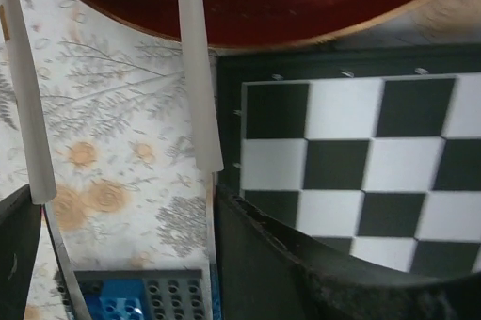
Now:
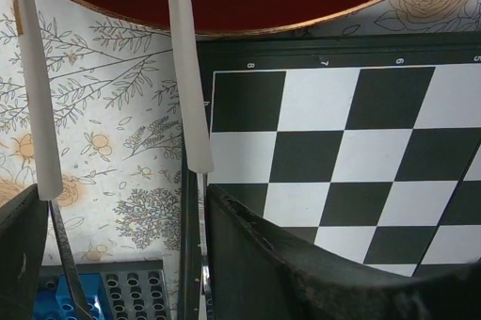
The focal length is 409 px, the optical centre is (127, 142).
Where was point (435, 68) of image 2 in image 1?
[457, 77]
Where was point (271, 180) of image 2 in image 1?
[303, 188]
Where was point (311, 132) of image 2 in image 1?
[339, 141]
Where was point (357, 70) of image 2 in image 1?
[380, 80]
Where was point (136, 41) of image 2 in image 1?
[176, 59]
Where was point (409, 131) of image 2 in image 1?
[439, 140]
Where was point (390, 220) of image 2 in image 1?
[430, 233]
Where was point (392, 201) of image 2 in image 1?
[430, 213]
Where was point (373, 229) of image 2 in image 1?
[413, 241]
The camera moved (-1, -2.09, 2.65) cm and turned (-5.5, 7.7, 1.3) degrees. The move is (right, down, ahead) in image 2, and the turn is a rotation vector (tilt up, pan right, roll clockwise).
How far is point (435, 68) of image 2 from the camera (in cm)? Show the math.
Same point in image 1: (457, 77)
Lens distortion: too large to triangulate
Depth ~ 19.5 cm
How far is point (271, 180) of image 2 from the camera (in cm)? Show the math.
Same point in image 1: (303, 188)
Lens distortion: small
Corrected for the turn = (303, 188) rotated by (5.5, -7.7, -1.3) degrees = (241, 144)
Disparity in y = 144 - 180 = -36 px
Pixels from centre = 144 - 142 = 2 px
Depth = (focal length * move down - pixels from centre * move ahead) / disparity = (409 * (-2.09) - 2 * 2.65) / (-36) = (-854.81 - 5.3) / (-36) = -860.11 / (-36) = 23.9 cm
